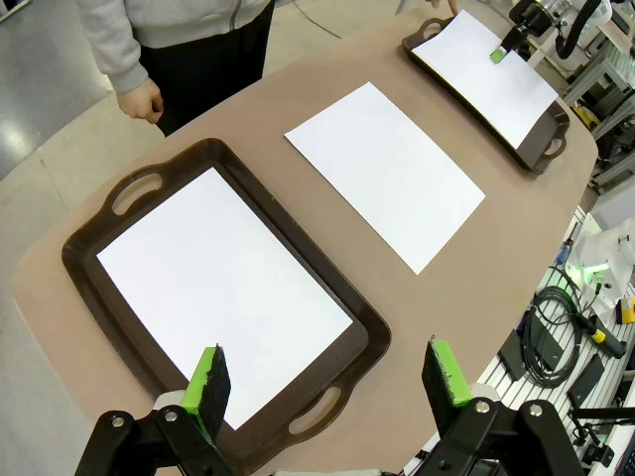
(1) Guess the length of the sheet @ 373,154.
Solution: 29.6 centimeters.
